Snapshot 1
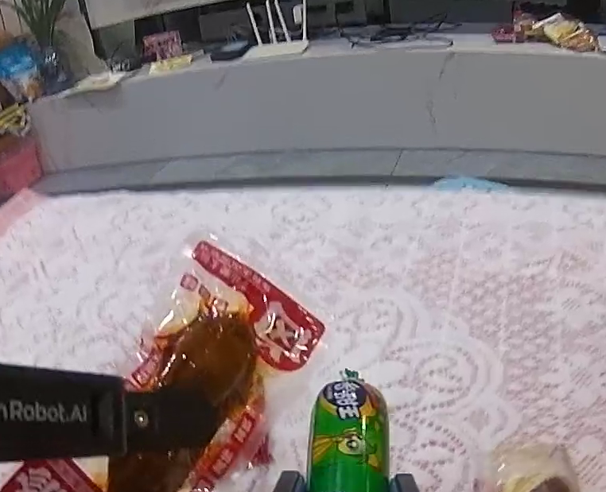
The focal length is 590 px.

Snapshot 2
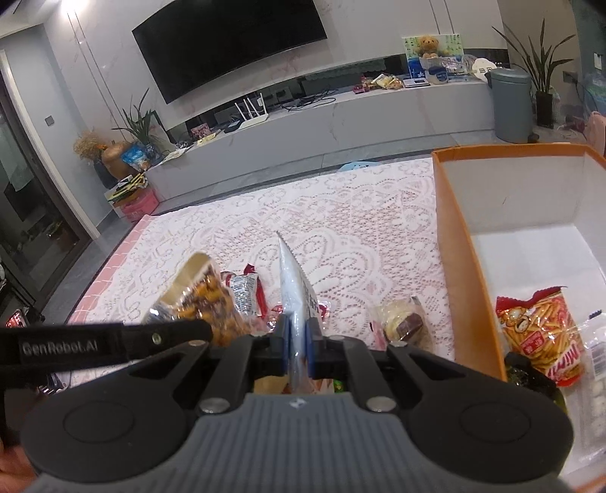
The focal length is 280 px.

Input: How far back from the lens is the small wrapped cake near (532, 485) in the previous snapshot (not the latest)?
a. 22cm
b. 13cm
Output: a.
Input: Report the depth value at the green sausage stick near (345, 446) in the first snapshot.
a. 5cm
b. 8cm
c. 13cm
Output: c.
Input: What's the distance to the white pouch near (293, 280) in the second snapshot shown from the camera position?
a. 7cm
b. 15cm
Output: b.
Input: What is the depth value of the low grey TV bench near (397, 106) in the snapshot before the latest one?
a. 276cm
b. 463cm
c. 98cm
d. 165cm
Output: d.
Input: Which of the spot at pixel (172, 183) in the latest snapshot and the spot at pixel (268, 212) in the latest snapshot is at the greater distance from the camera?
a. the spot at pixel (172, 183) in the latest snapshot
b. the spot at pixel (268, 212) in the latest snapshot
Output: a.
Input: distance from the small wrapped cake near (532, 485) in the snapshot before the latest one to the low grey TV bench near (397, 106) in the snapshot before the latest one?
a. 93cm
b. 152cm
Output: b.
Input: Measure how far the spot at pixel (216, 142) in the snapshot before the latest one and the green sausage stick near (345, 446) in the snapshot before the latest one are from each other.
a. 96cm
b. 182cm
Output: b.
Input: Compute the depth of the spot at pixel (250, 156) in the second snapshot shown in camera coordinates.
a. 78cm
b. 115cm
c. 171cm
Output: c.
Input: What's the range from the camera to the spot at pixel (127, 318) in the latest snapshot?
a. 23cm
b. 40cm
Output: b.
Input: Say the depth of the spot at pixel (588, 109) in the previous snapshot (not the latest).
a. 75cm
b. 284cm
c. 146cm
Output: c.
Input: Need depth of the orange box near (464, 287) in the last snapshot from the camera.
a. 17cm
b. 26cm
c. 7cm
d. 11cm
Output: a.
